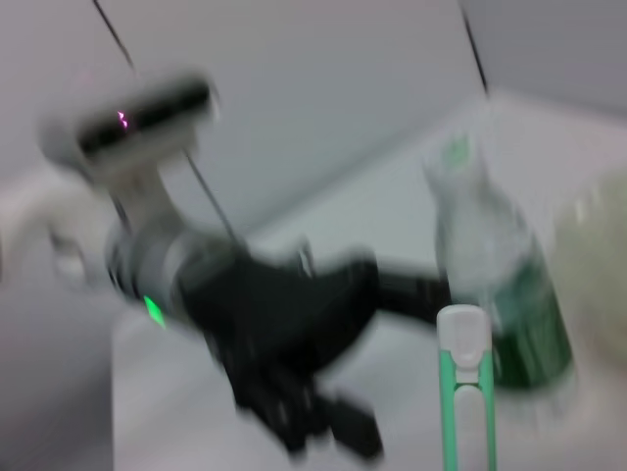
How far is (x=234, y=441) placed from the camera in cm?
52.4

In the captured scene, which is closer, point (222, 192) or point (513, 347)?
point (513, 347)

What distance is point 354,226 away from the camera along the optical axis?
767mm

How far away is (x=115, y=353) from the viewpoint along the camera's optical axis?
76.7cm

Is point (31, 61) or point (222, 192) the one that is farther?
point (222, 192)

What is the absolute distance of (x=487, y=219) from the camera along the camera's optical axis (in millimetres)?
339

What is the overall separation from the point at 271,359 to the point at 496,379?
7.02 inches

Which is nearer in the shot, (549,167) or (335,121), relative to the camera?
(549,167)

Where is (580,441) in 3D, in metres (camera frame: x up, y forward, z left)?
(-0.130, 0.380, -0.165)

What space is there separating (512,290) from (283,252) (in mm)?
479

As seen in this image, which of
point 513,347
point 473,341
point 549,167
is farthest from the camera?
point 549,167

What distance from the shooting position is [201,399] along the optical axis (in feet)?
1.959

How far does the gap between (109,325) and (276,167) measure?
1.011ft

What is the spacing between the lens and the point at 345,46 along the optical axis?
2.549 feet

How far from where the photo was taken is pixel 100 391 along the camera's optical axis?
0.817 meters

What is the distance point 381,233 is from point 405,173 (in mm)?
152

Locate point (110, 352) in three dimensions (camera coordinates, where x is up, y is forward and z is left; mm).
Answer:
(-157, 807, 283)

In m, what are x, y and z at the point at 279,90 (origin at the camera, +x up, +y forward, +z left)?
(0.190, 0.775, 0.053)

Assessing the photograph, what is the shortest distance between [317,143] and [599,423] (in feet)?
1.728

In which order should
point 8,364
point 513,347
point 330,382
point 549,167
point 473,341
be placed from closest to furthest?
point 473,341
point 513,347
point 330,382
point 549,167
point 8,364

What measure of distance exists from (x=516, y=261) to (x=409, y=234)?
348mm

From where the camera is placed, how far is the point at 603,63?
24.04 inches

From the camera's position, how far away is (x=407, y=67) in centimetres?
80.9
